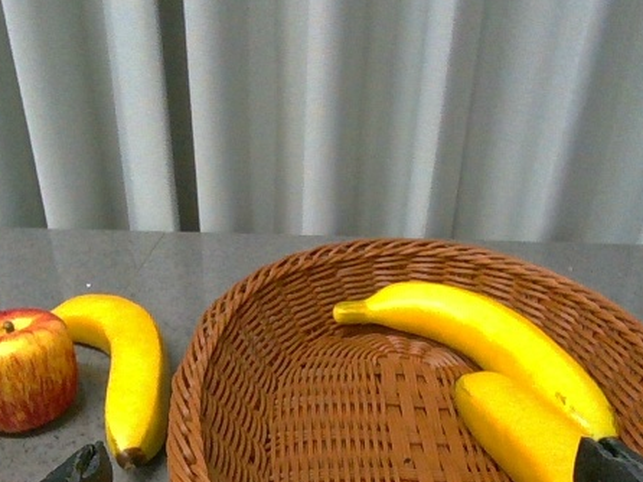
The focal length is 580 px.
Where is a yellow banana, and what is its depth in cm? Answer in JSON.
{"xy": [466, 319], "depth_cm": 37.3}
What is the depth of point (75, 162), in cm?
63.0
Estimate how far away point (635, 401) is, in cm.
30.3
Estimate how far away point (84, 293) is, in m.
0.50
